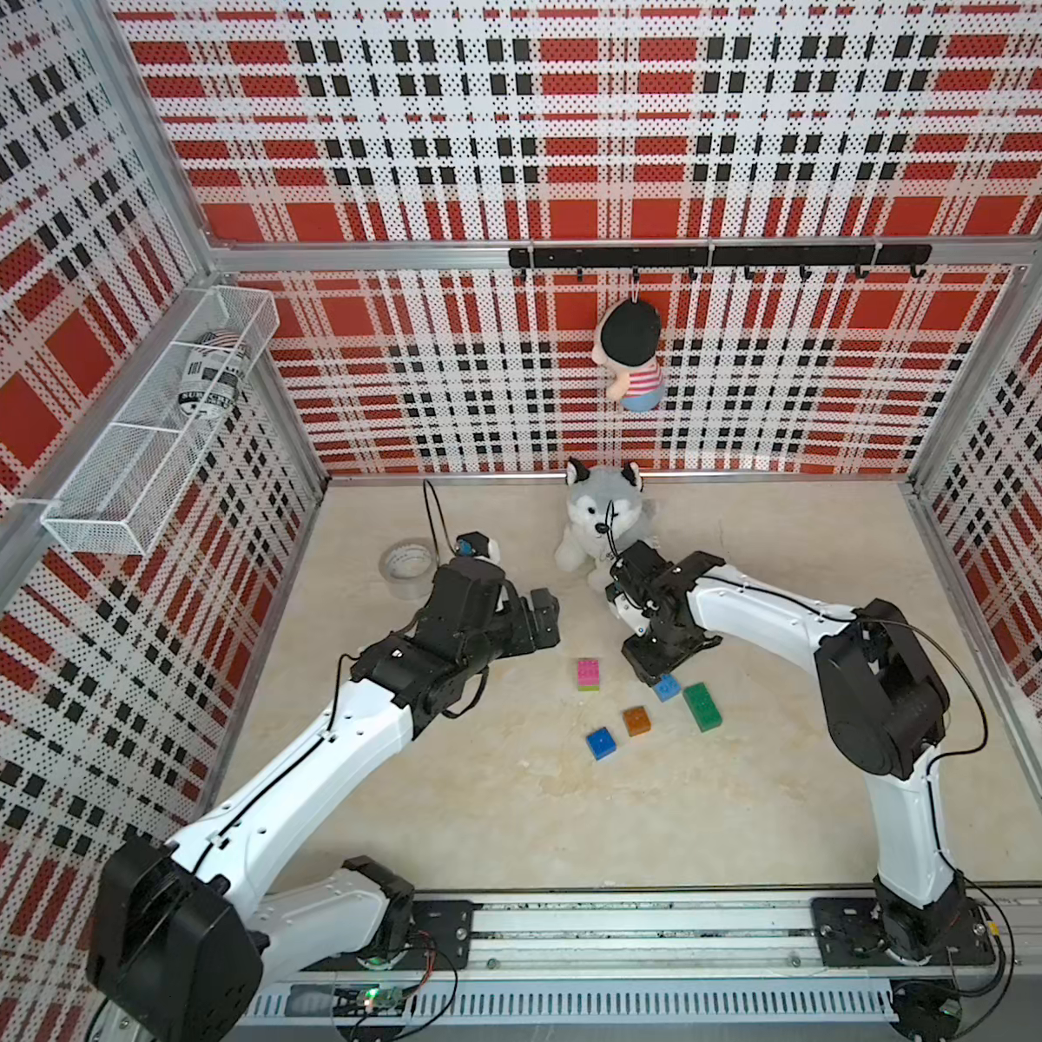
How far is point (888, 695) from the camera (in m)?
0.552
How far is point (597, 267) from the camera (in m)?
0.956
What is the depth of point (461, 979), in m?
0.718
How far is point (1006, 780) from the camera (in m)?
0.882
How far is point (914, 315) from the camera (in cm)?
101.8
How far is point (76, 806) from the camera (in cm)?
69.4
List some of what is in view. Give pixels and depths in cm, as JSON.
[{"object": "green long lego brick", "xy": [700, 702], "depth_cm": 93.0}, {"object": "orange square lego brick", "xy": [636, 720], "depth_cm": 91.2}, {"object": "pink green lego stack", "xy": [590, 675], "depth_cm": 94.1}, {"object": "patterned can in basket", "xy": [216, 366], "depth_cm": 78.8}, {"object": "dark blue square lego brick", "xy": [601, 742], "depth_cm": 88.6}, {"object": "hanging boy doll", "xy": [628, 340], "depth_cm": 94.9}]
